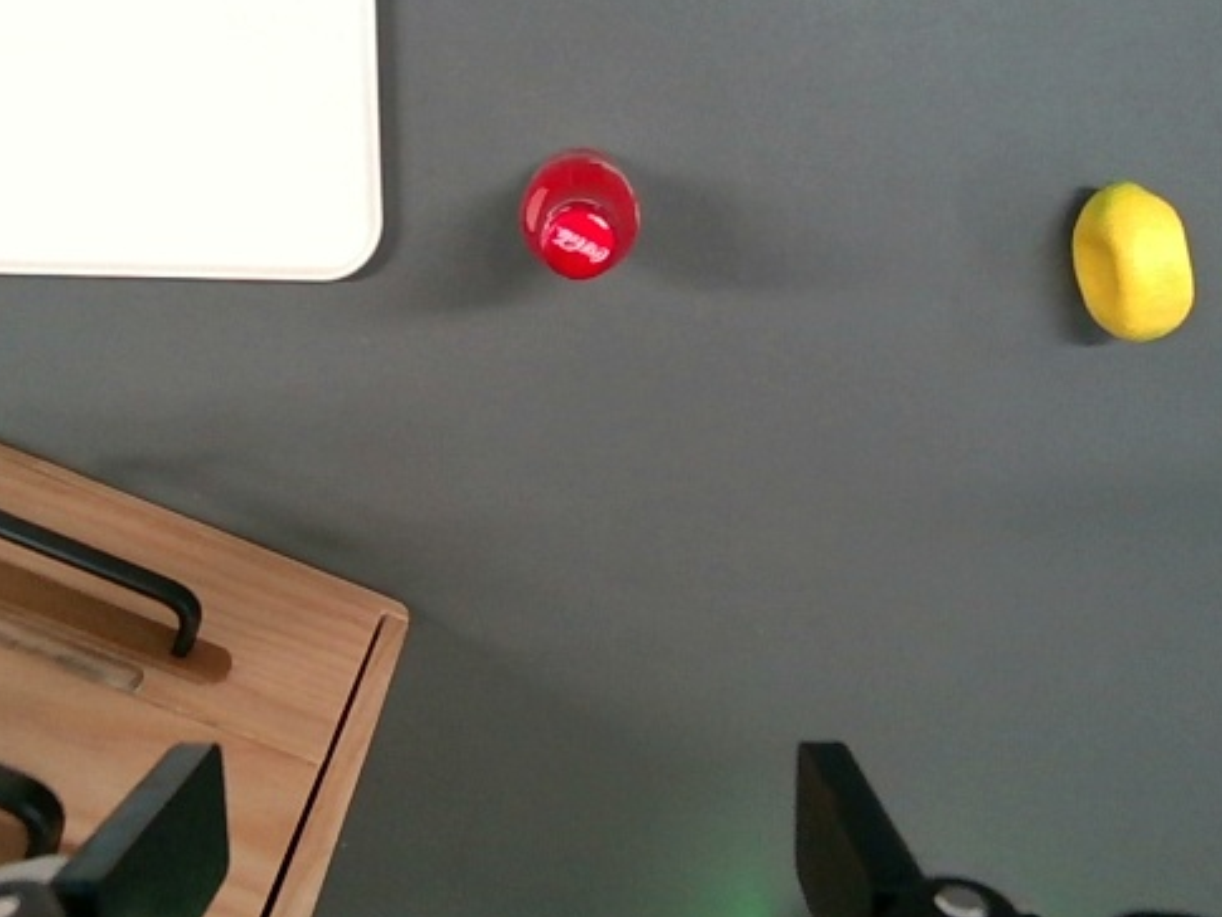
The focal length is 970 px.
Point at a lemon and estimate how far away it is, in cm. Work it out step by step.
Pixel: (1135, 265)
Opposite edges: (1113, 184), (1151, 338)
Apparent size = sqrt((1151 - 1113)^2 + (338 - 184)^2) = 159 px
Physical size: about 8.2 cm
Depth = focal length * physical size / apparent size = 970 * 8.2 / 159 = 50.0 cm
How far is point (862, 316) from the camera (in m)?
0.54
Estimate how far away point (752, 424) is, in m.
0.56
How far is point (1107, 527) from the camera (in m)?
0.58
